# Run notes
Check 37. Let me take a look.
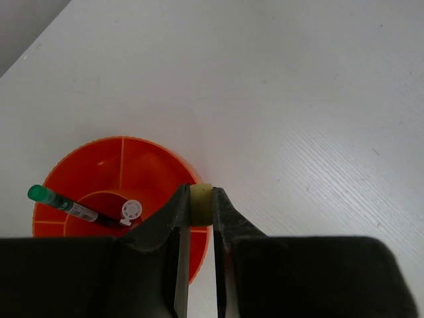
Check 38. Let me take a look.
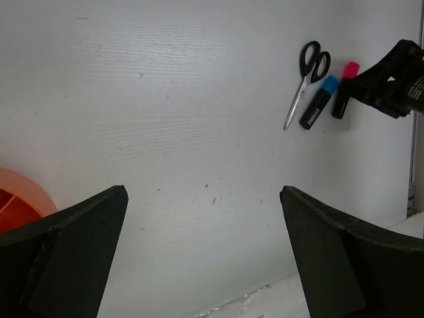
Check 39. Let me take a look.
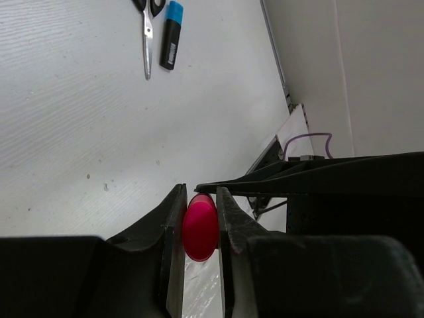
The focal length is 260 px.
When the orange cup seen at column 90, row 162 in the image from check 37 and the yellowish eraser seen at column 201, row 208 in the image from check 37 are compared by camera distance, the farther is the orange cup.
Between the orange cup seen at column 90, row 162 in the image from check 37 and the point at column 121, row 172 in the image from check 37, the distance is 46 millimetres.
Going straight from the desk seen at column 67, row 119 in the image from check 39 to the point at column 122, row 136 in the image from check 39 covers 73 millimetres.
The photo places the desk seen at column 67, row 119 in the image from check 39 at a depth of 300 millimetres.
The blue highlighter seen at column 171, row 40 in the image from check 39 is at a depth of 399 millimetres.
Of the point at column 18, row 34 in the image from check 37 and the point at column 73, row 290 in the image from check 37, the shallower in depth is the point at column 73, row 290 in the image from check 37.
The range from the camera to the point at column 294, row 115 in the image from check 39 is 768 millimetres.
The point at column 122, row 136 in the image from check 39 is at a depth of 354 millimetres.
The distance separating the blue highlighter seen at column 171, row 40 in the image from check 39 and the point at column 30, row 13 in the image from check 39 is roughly 183 millimetres.
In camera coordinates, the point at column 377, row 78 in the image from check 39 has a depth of 643 millimetres.
